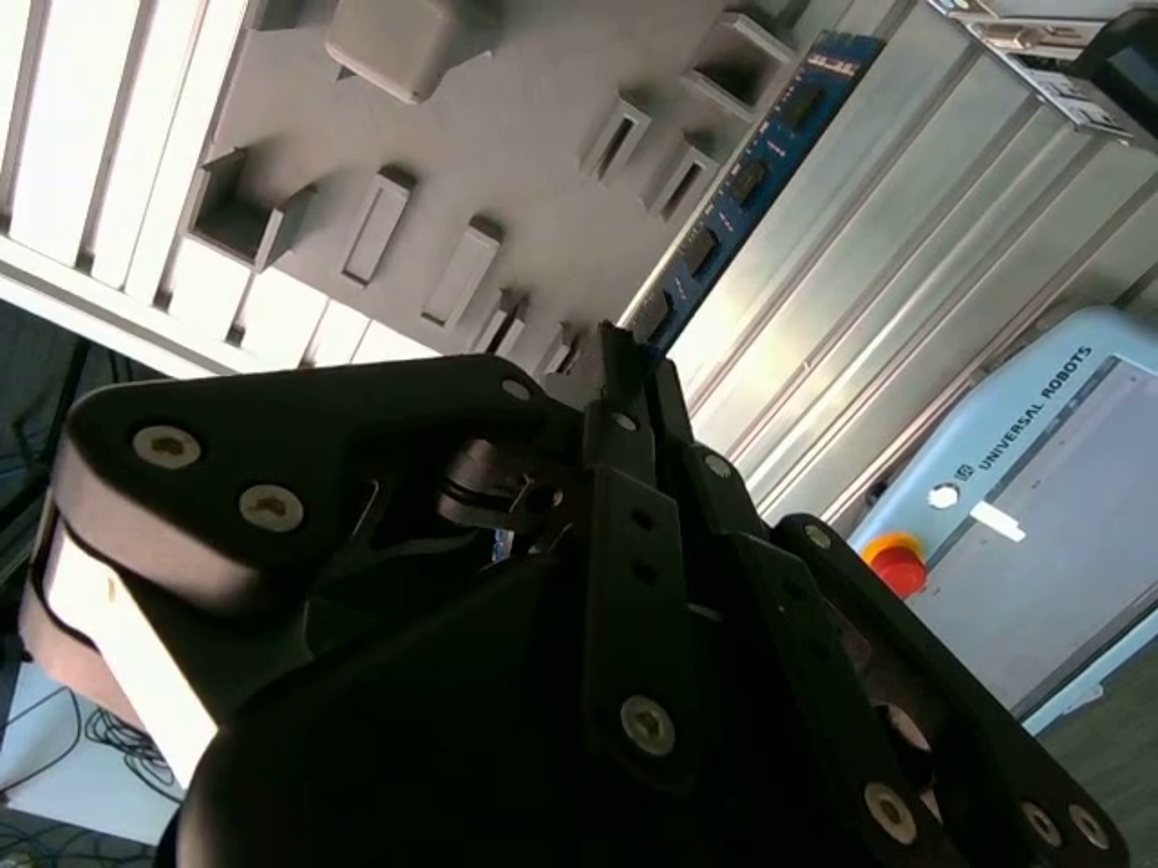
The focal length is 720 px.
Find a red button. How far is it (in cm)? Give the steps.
Pixel: (898, 565)
Edges: (884, 551), (921, 588)
Size in the image = sqrt((921 - 884)^2 + (588 - 551)^2) = 52 px
True size: about 2.9 cm
Depth = focal length * true size / size in the image = 720 * 2.9 / 52 = 40.2 cm
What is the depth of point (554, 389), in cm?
13.8
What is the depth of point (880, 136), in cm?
33.2
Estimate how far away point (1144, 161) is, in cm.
33.8
